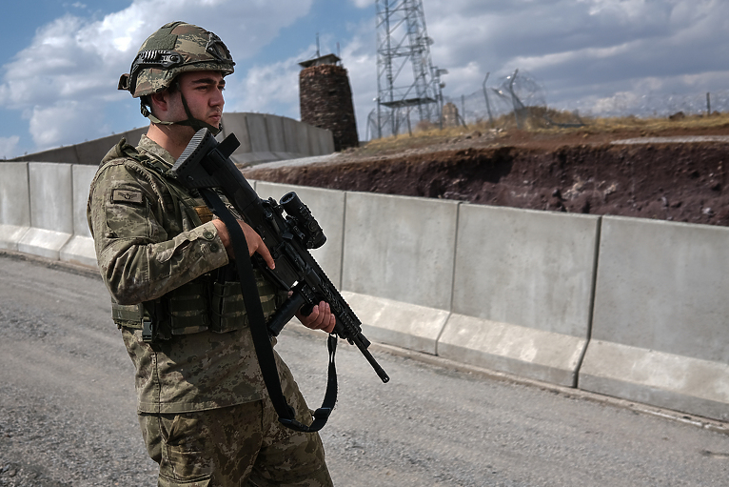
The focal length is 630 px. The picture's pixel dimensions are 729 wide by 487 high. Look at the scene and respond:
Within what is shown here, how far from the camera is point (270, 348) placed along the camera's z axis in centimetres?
224

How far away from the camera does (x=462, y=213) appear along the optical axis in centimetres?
591

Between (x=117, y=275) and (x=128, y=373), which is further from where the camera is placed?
(x=128, y=373)

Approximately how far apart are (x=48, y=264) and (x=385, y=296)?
620cm

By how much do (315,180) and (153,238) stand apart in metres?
7.94

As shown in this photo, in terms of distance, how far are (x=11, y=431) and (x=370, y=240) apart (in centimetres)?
366

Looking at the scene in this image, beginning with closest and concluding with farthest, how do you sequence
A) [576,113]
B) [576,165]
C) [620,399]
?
[620,399], [576,165], [576,113]

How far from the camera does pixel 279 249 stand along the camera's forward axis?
244 cm

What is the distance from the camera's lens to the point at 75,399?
478 centimetres

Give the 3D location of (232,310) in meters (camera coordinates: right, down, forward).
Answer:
(-0.47, 0.24, 2.22)

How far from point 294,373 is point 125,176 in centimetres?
365

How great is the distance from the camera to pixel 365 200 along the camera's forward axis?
6.60 meters

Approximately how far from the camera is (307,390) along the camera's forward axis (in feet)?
16.8

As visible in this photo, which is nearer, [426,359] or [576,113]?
[426,359]

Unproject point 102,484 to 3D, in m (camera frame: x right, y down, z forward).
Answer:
(-1.51, 1.38, 3.58)

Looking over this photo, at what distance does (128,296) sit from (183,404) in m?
0.44

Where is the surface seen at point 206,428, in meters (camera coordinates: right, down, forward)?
(-0.55, 0.64, 2.18)

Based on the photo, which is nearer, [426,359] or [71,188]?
[426,359]

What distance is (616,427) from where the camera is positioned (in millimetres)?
4542

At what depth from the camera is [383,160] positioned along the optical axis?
9611 mm

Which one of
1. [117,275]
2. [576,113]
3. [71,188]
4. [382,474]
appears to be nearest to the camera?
[117,275]

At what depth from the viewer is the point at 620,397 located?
16.5 ft

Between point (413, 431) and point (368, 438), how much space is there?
0.33m
